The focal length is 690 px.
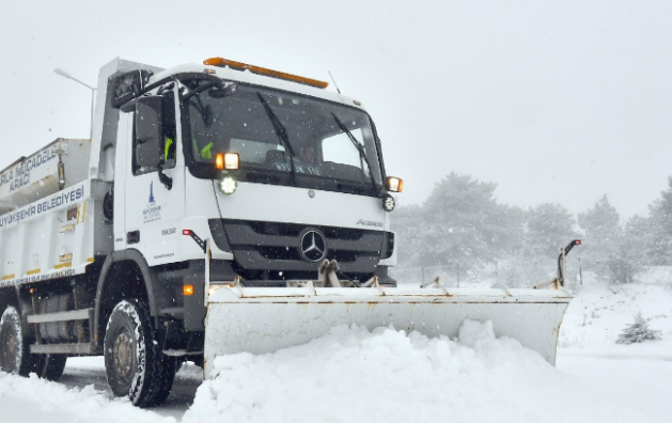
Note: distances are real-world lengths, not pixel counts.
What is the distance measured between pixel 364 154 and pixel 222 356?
2576mm

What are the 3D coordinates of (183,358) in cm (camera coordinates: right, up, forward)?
(-136, -130, 608)

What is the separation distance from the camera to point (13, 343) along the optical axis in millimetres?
9063

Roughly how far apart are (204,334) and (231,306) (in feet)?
1.75

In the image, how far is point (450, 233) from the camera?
124 feet

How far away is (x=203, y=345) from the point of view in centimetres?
553

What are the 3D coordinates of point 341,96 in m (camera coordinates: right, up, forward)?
(0.05, 1.14, 6.86)

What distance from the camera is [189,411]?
15.8ft

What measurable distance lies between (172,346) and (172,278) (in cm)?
57

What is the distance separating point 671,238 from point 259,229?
1258 inches

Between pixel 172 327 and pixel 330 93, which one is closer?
pixel 172 327

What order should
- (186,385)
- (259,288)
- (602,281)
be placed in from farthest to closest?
(602,281) → (186,385) → (259,288)

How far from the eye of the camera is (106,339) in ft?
21.1

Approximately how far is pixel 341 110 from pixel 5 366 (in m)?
5.99

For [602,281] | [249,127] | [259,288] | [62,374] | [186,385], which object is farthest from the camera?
[602,281]

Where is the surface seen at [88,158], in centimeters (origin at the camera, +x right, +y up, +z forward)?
(-287, 61, 792)

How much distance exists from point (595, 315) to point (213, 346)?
19027 millimetres

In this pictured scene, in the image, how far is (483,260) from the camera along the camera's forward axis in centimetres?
3836

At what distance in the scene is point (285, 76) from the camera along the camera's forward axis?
6.68 metres

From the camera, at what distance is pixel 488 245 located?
41.9 metres

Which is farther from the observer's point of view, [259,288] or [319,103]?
[319,103]

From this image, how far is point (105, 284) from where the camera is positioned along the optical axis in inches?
260

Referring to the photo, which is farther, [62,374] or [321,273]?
[62,374]
